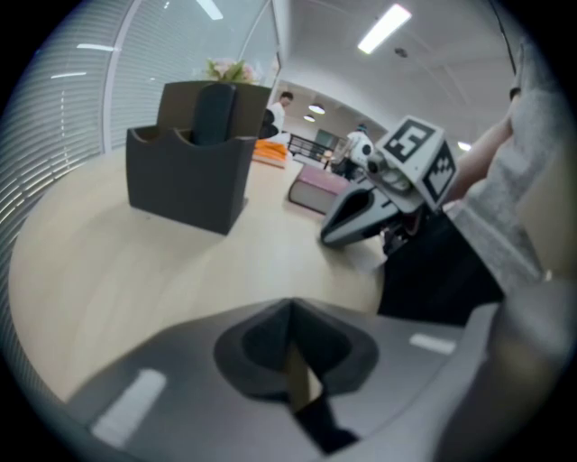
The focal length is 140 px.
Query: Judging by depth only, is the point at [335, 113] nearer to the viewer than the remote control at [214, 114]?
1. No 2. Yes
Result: 1.
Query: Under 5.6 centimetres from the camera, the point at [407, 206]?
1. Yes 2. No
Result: 2.
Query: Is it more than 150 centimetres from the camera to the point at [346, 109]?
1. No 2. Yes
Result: 2.
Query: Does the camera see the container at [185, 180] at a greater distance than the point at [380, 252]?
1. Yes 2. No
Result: 2.
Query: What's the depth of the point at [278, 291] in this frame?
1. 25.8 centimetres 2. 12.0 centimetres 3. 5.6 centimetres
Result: 2.
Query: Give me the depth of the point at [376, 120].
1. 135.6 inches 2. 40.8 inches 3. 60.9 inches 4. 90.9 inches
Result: 4.
